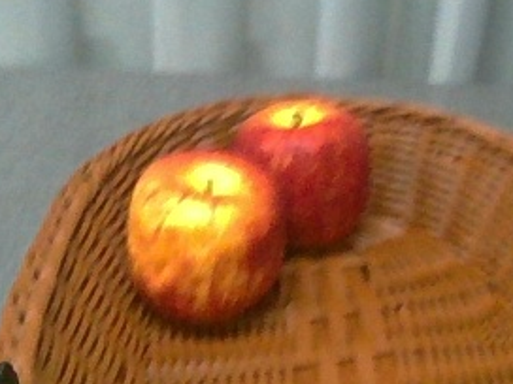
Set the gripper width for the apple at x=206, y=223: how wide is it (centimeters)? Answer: 6.5 centimeters.
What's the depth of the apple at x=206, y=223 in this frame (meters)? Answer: 0.294 meters.
